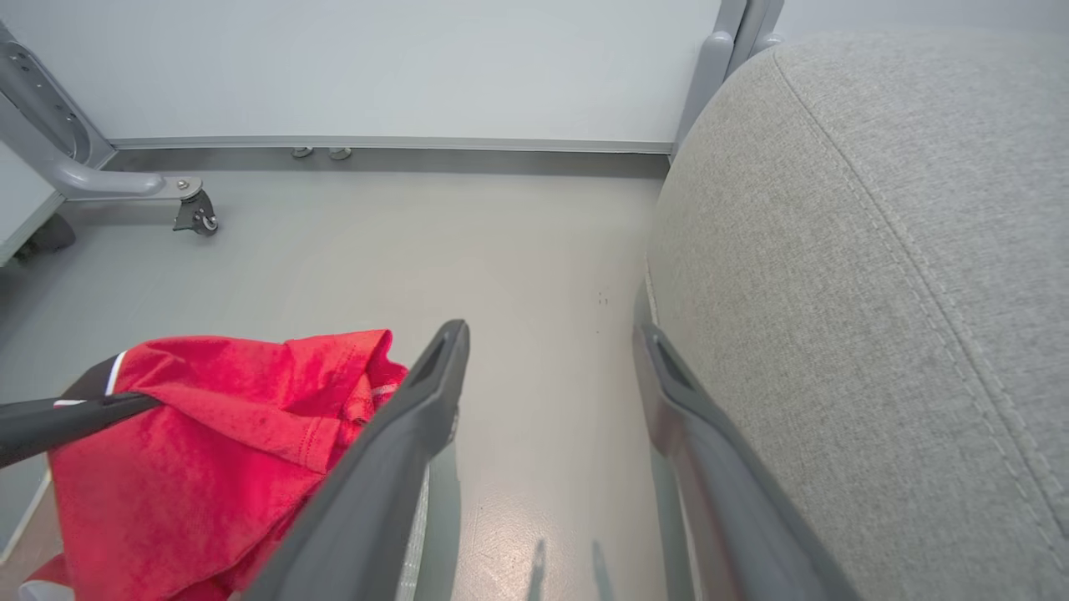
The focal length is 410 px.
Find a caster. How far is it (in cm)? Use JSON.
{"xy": [196, 216], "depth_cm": 58.5}
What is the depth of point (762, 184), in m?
0.239
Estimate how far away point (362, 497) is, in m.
0.063
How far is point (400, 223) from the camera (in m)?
0.636
